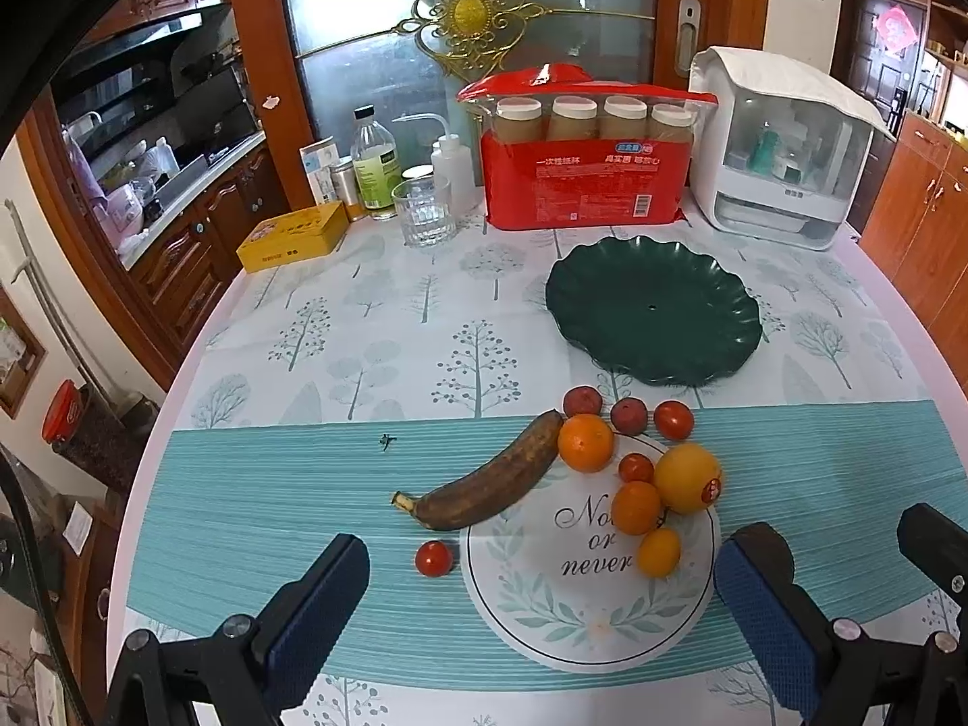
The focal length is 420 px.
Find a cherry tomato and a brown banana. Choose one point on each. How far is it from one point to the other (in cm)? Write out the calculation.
Cherry tomato: pixel (636, 468), depth ≈ 31.2 cm
Brown banana: pixel (487, 483), depth ≈ 29.9 cm
Offset across the image ≈ 11.2 cm
Depth offset = 31.2 - 29.9 = 1.3 cm
Straight-line distance = √(offset across the image² + depth offset²) = √(11.2² + 1.3²) = 11.3 cm
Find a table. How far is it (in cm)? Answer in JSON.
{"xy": [283, 341], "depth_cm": 43.9}
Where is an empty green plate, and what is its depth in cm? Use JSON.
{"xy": [653, 308], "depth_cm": 44.0}
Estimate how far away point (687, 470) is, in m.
0.285
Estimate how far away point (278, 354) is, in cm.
42.7
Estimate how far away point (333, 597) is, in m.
0.087
